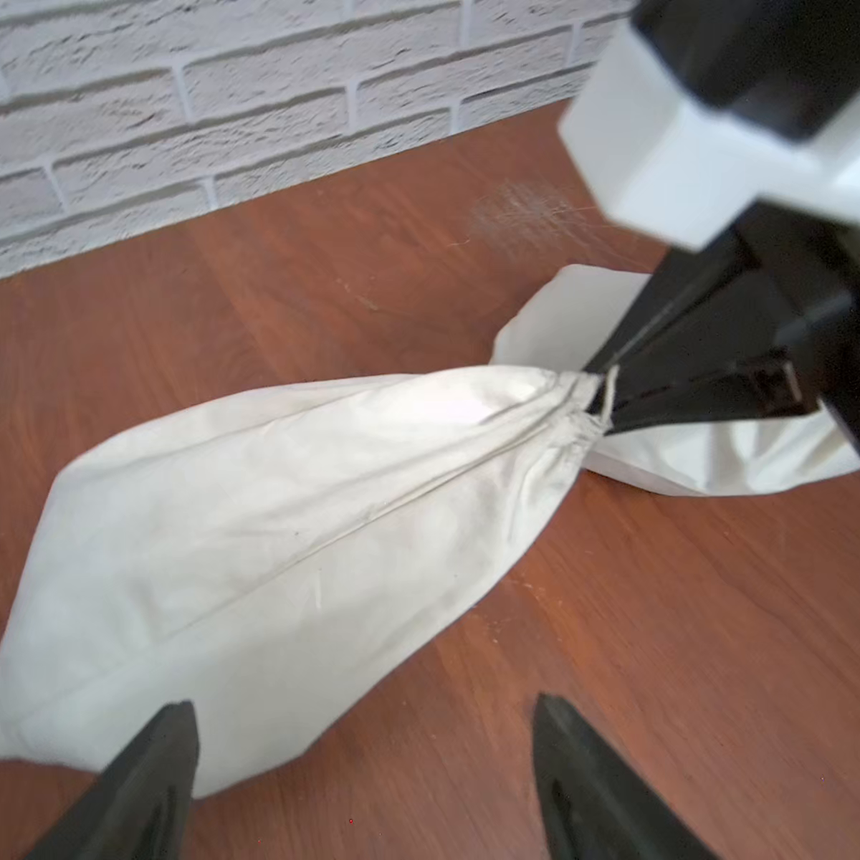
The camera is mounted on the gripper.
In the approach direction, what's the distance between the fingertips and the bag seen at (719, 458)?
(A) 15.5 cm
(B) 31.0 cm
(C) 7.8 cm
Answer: A
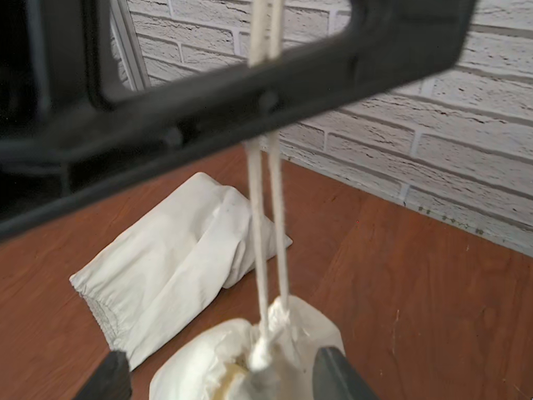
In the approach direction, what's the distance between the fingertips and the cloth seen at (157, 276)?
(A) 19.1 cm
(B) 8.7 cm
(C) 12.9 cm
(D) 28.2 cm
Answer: D
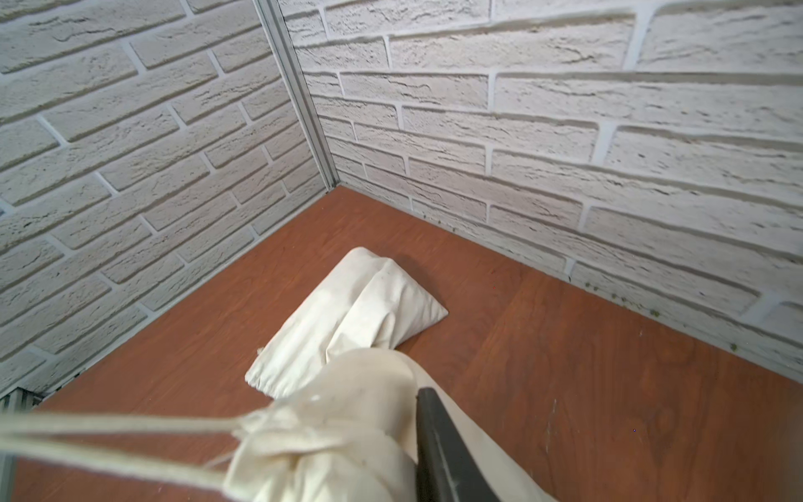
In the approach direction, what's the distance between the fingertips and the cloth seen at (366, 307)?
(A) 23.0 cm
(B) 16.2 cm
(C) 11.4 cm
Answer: A
